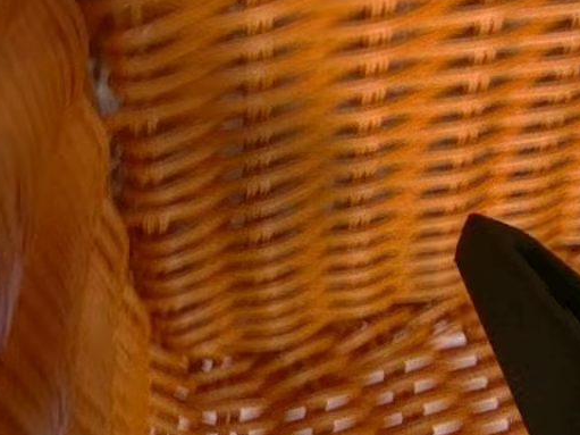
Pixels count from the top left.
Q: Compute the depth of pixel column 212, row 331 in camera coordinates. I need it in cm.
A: 17.8
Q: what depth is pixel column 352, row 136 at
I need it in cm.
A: 16.6
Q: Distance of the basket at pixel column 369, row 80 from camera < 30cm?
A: yes
